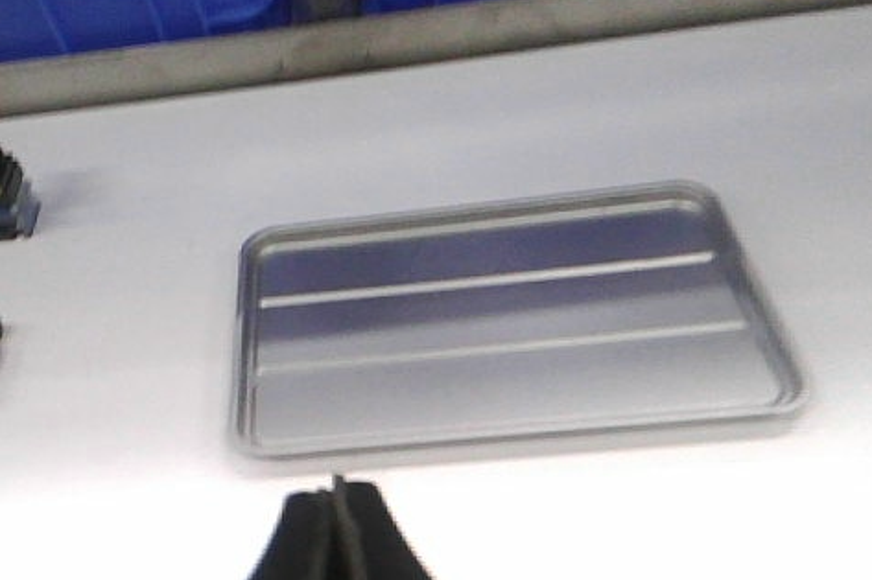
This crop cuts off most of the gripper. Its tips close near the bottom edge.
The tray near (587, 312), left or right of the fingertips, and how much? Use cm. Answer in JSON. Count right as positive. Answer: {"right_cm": 11.8}
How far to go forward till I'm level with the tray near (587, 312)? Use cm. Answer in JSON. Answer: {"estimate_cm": 29.0}
